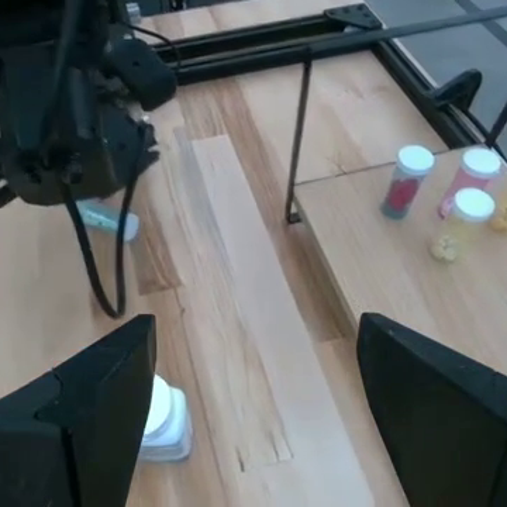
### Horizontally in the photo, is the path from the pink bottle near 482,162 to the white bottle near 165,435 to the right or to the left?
left

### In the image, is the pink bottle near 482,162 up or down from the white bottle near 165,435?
up

